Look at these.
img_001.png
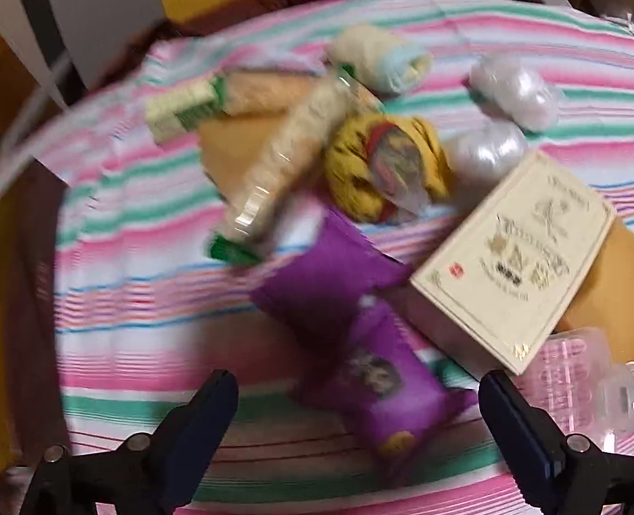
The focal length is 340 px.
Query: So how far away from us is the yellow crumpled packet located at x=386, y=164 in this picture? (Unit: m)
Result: roughly 0.145 meters
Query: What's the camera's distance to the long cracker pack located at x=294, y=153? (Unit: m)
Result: roughly 0.142 meters
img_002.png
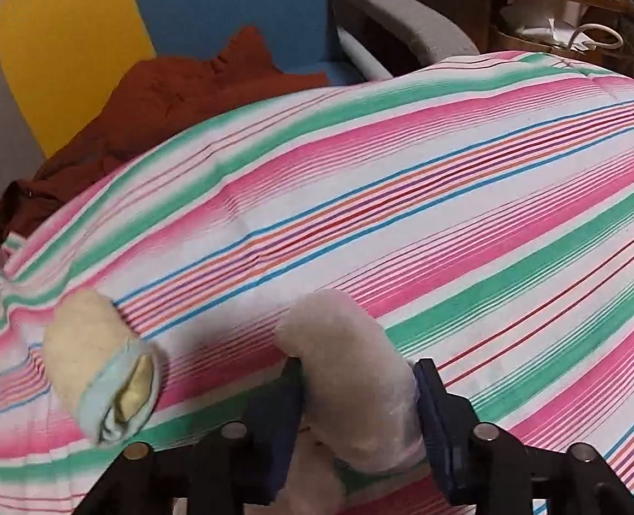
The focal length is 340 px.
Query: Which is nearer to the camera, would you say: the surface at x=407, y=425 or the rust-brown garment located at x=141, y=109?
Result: the surface at x=407, y=425
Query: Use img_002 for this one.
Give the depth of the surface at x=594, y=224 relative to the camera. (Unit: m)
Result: roughly 0.137 meters
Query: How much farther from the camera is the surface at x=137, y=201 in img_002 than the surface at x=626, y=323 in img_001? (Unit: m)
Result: 0.103 meters
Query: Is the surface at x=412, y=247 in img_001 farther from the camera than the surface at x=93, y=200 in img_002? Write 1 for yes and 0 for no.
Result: 0
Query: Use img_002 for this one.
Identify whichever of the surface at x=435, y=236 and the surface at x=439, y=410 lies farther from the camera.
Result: the surface at x=435, y=236
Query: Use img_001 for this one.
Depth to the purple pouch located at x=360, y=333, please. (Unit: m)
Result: roughly 0.139 meters
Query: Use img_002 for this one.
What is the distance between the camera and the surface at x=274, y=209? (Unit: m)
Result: roughly 0.177 meters
